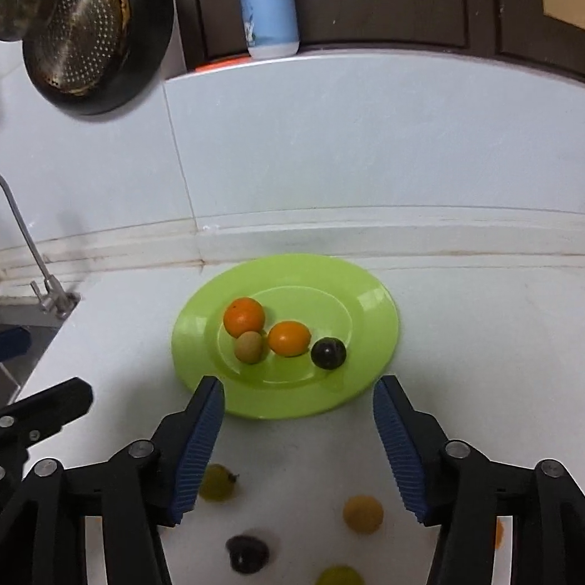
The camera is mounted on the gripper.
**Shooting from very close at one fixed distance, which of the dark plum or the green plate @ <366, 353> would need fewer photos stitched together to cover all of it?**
the dark plum

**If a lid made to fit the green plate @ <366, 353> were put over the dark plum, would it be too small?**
no

